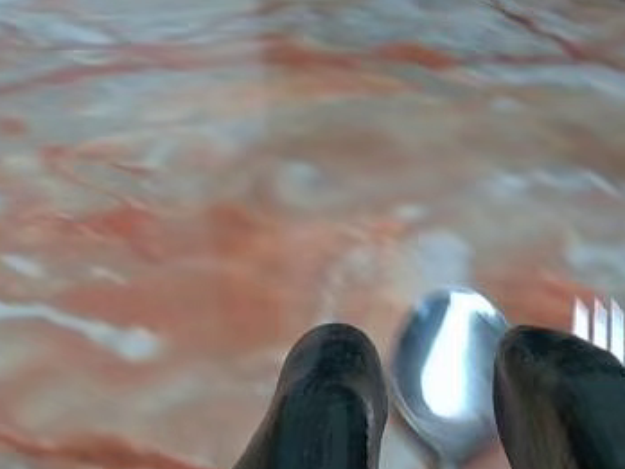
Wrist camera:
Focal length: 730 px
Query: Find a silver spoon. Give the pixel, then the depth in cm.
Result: <446, 369>, 20.7cm
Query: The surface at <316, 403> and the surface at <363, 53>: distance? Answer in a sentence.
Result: The segment joining the surface at <316, 403> and the surface at <363, 53> has a length of 44.9cm.
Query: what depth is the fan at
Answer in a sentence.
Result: No fan in view, so I can't say.
